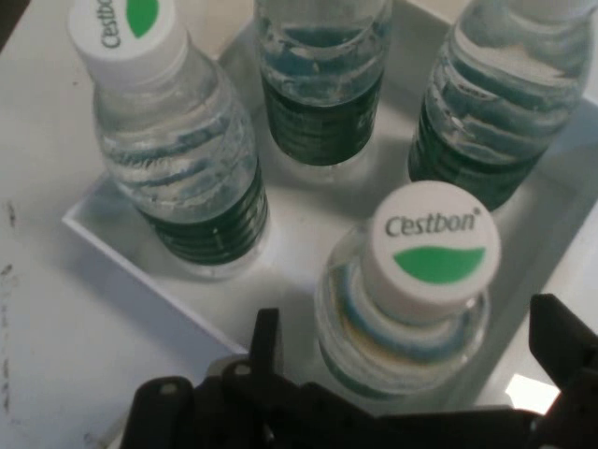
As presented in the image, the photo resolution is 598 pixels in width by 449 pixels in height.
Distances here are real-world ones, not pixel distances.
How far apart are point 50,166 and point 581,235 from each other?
306 millimetres

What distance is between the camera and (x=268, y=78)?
25.8cm

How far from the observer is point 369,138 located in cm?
32.6

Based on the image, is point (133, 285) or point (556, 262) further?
point (133, 285)

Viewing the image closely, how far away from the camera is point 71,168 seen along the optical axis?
358mm

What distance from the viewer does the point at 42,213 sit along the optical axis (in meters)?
0.348

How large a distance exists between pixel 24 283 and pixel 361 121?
215 millimetres

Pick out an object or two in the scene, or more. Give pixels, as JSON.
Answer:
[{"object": "small water bottle", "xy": [411, 289]}]

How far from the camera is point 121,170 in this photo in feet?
0.687

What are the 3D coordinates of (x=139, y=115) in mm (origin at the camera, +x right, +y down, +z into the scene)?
(-52, -35, 185)

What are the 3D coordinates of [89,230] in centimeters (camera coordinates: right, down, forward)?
(-9.9, 0.3, 26.7)

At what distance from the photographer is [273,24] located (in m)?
0.229

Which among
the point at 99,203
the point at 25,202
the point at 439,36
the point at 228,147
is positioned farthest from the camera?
the point at 25,202

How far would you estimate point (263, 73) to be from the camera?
0.861 ft

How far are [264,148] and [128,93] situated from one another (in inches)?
7.26

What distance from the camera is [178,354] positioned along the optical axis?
0.316 m

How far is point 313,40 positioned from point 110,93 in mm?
89

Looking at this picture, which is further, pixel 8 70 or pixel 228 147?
pixel 8 70
